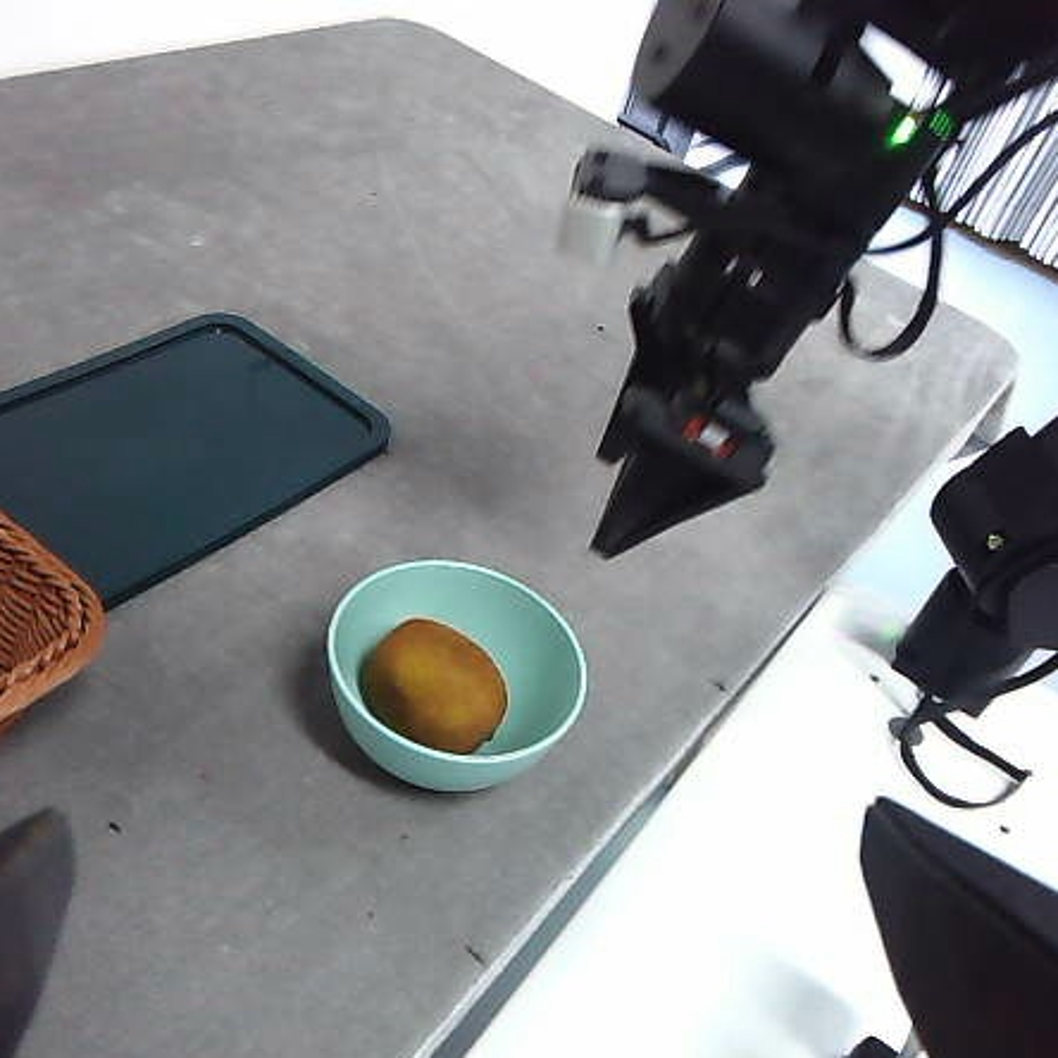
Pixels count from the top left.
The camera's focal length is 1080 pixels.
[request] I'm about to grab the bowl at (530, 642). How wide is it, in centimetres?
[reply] Approximately 12 cm
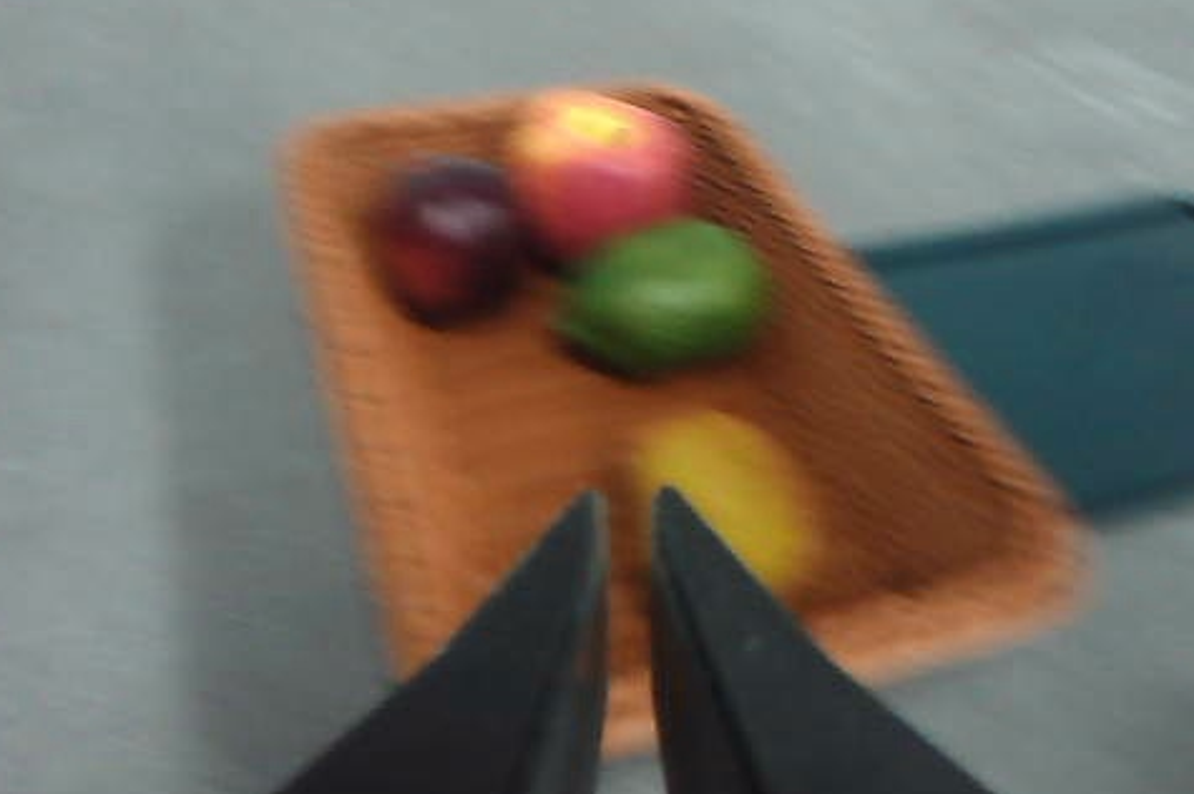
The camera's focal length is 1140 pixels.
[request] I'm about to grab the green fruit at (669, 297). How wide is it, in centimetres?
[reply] Approximately 5 cm
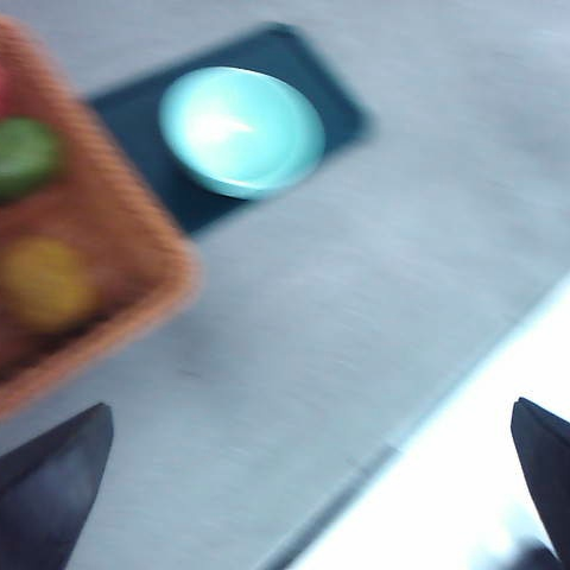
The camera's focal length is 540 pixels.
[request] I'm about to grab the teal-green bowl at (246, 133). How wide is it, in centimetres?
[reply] Approximately 16 cm
